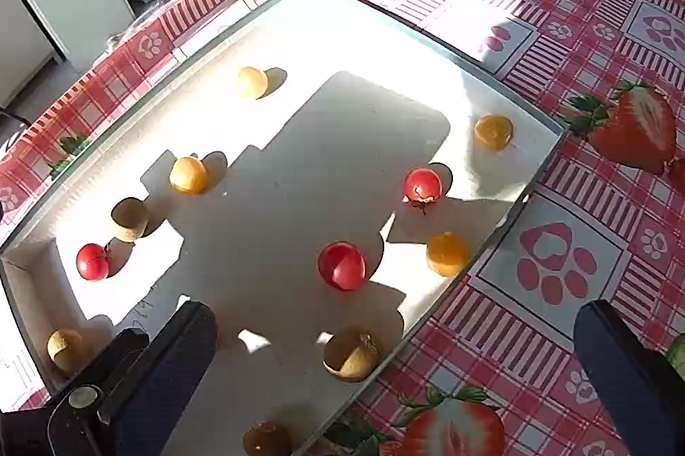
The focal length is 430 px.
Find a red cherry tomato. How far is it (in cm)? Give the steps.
Pixel: (340, 262)
Edges: (317, 266), (365, 266)
Size in the image = 365 - 317 = 48 px
True size ≈ 2.3 cm
Depth = focal length × true size / size in the image = 430 × 2.3 / 48 = 20.6 cm
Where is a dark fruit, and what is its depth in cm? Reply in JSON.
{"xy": [683, 175], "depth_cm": 22.1}
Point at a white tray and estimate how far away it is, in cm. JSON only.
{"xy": [375, 99], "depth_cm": 26.1}
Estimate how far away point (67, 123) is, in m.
0.22
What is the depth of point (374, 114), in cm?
25.5
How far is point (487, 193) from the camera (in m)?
0.23
